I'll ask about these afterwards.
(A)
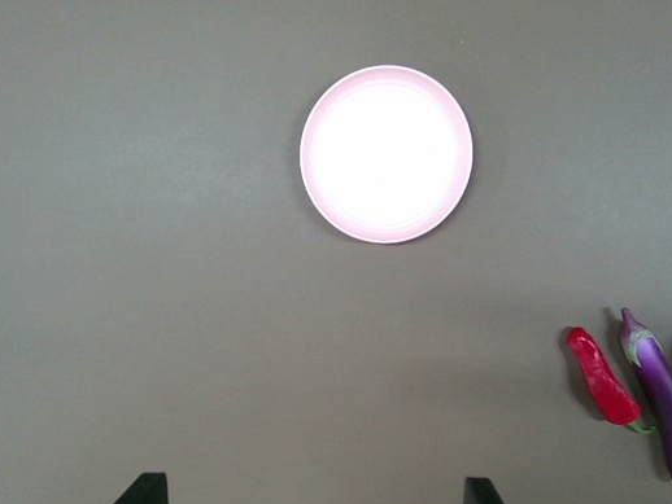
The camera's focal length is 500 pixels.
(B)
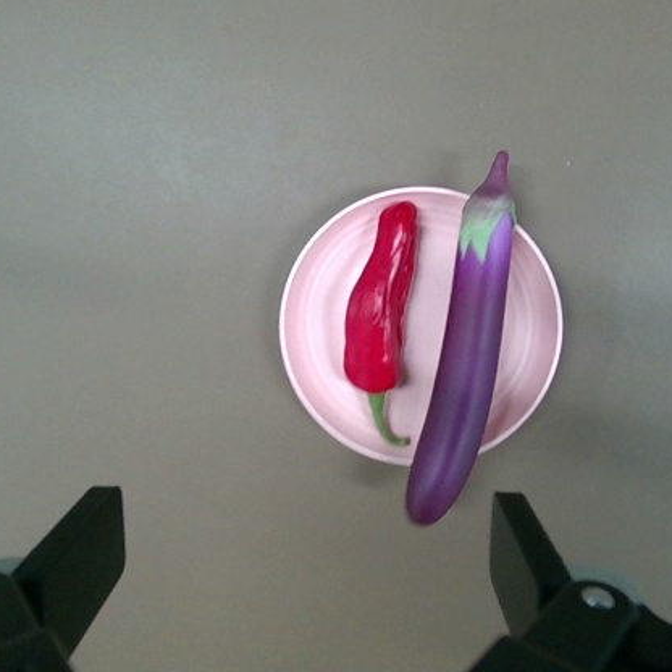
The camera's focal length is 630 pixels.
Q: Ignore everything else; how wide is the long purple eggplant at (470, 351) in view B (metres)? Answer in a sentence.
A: The span of the long purple eggplant at (470, 351) in view B from edge to edge is 0.037 m.
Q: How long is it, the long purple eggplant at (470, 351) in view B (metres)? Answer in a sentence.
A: At full length, the long purple eggplant at (470, 351) in view B measures close to 0.250 m.
